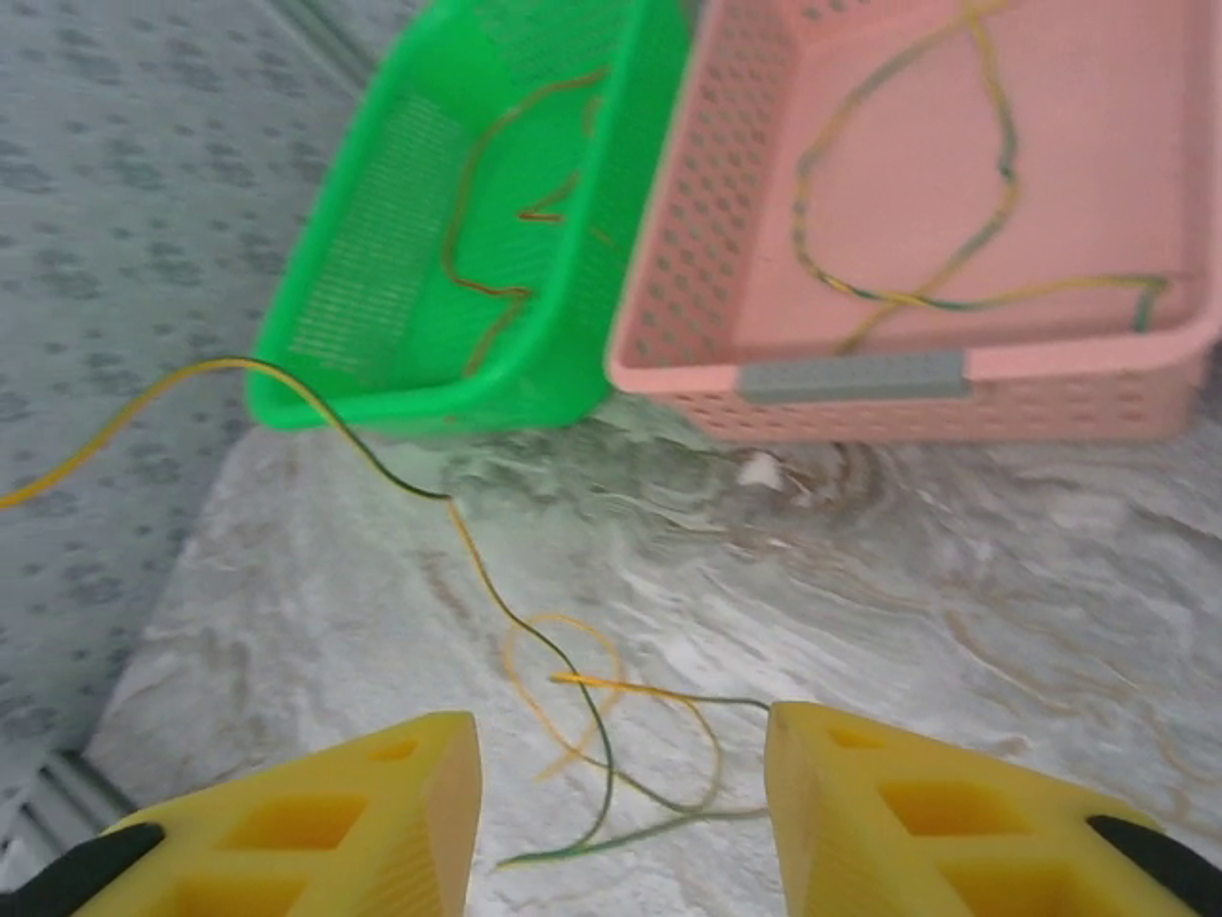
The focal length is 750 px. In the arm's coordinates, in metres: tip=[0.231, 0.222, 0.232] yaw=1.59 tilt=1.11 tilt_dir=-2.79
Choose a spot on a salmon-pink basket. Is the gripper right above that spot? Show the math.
Salmon-pink basket: at (732, 335)
Where the gripper would land: (986, 849)
Error right in the image ~ -0.056 m
Error up in the image ~ 0.240 m
Image right, in the arm's axes = (cos(yaw), sin(yaw)) = (cos(1.59), sin(1.59)) = (-0.019, 1.000)
Image up, in the arm's axes = (-sin(yaw), cos(yaw)) = (-1.000, -0.019)
Move = error right * image right + error up * image up = -0.056 * (-0.019, 1.000) + 0.240 * (-1.000, -0.019) = (-0.239, -0.061) m
New position = tip + move = (0.231, 0.222) + (-0.239, -0.061) = (-0.008, 0.161) m
Distance to move = sqrt((-0.239)**2 + (-0.061)**2) = 0.247 m
Lined up (within 0.02 m)? 0.247 >= 0.02, so no
